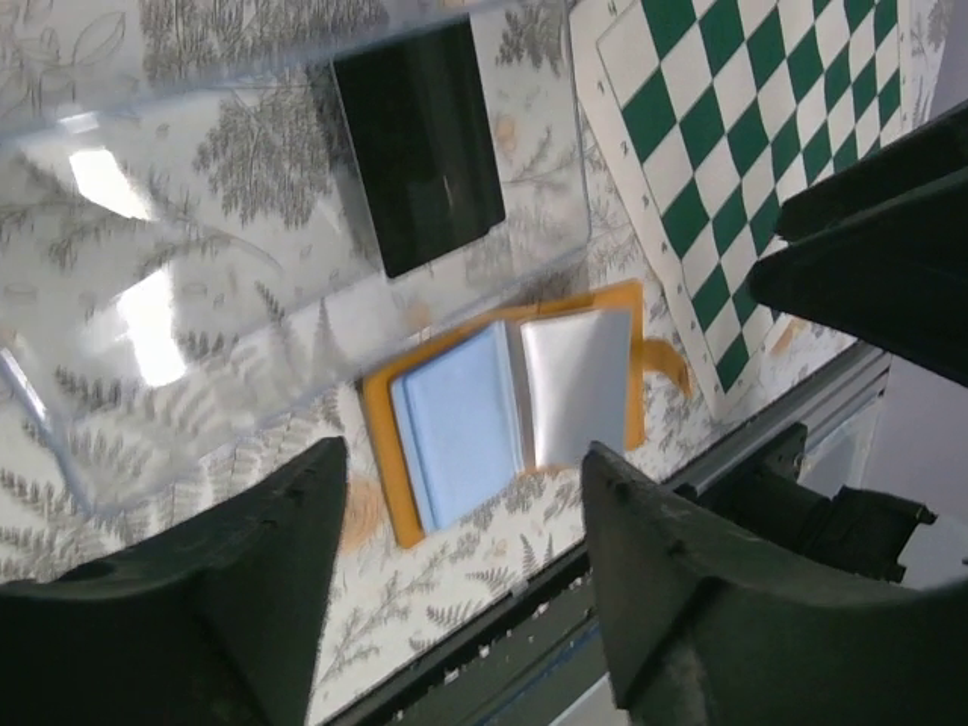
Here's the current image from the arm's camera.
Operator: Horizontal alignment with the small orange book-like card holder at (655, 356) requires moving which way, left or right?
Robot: right
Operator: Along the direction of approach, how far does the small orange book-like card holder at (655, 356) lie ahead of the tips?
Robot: 0.199 m
